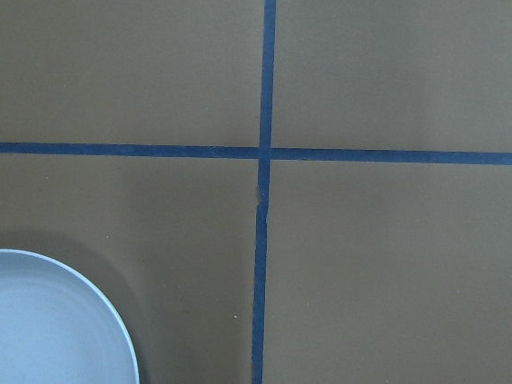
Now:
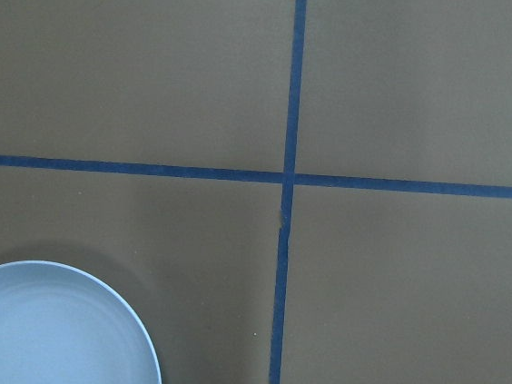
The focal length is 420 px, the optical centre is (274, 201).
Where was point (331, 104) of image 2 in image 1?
[307, 73]
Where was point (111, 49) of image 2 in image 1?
[72, 23]
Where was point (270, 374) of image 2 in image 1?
[253, 358]
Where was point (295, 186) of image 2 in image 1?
[272, 161]
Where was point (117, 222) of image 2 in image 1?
[87, 206]
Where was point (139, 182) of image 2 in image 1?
[108, 163]
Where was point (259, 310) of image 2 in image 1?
[238, 293]
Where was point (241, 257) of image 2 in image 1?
[217, 237]
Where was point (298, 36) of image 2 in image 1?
[269, 1]
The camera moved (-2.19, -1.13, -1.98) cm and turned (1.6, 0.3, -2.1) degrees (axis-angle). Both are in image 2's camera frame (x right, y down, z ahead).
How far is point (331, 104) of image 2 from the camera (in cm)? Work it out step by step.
In image 1: (307, 73)
Lens distortion: small
Corrected for the turn = (307, 73) rotated by (-1.6, -0.3, 2.1) degrees = (309, 87)
Parallax in x = 309 - 331 = -22 px
Pixels from centre = 309 - 274 = 35 px
Depth = (focal length * move right - pixels from centre * move ahead) / parallax = (420 * (-2.19) - 35 * (-1.98)) / (-22) = (-919.8 - (-69.3)) / (-22) = -850.5 / (-22) = 38.7 cm
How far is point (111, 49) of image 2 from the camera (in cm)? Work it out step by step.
In image 1: (72, 23)
Lens distortion: small
Corrected for the turn = (72, 23) rotated by (-1.6, -0.3, 2.1) degrees = (78, 29)
Parallax in x = 78 - 111 = -33 px
Pixels from centre = 78 - 274 = -196 px
Depth = (focal length * move right - pixels from centre * move ahead) / parallax = (420 * (-2.19) - (-196) * (-1.98)) / (-33) = (-919.8 - 388.08) / (-33) = -1307.88 / (-33) = 39.6 cm
